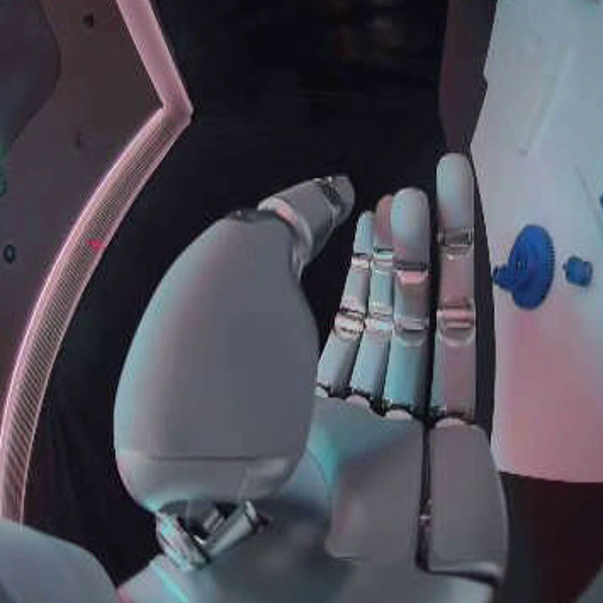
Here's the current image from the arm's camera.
Pixel 143,184 sits 112 cm from the camera.
Pixel 135,177 sits 106 cm from the camera.
The depth at pixel 157,68 is 79 cm.
Relative to the camera, pixel 123,73 sits at a depth of 70 cm.
Of pixel 109,177 and pixel 126,46, the one farther from the camera is pixel 109,177.
